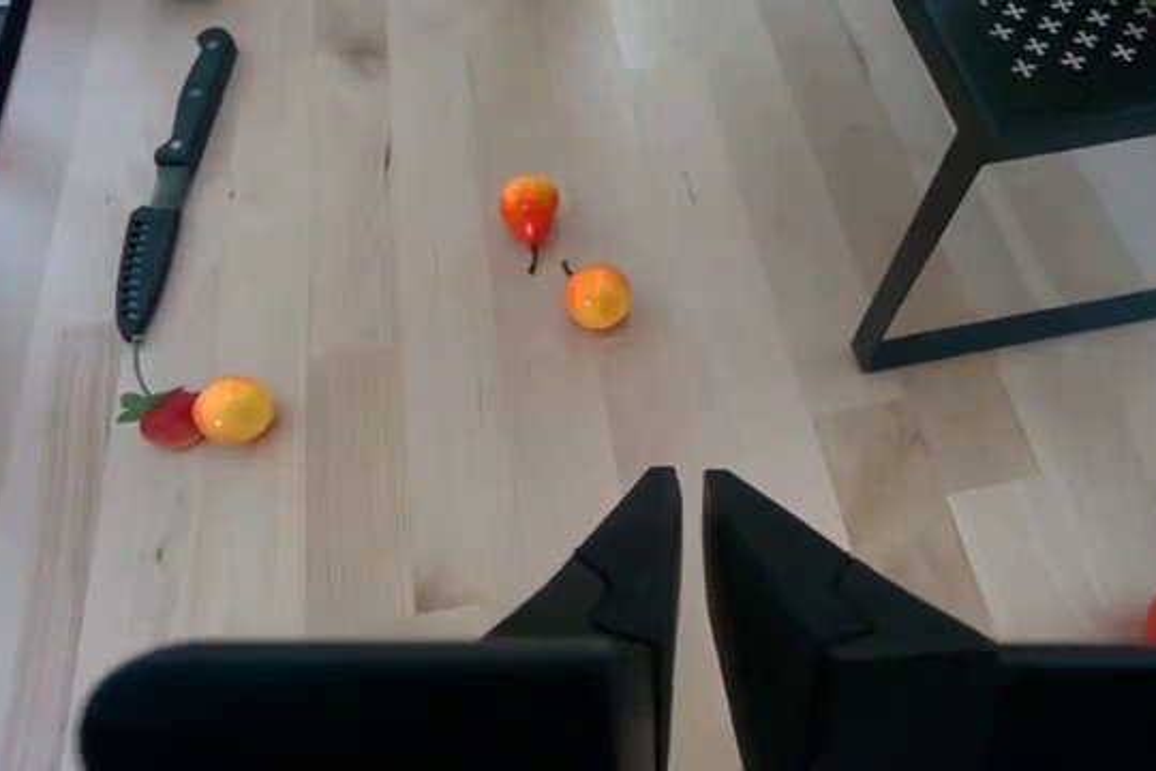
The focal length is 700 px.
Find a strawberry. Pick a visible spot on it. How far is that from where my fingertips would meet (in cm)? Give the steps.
Where the fingertips would meet: pixel (697, 501), depth: about 10.9 cm
Strawberry: pixel (159, 410), depth: about 31.3 cm
Forward = object depth - fingertip depth = 31.3 - 10.9 = 20.4 cm
Right of the fingertips: about -22.3 cm
Down from the fingertips: about -0.6 cm
Distance = sqrt(forward^2 + right^2 + down^2) = sqrt(20.4^2 + (-22.3)^2 + (-0.6)^2) = 30.2 cm
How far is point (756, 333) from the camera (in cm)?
34.4
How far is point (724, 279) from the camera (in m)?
0.358
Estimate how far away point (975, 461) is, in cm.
31.5
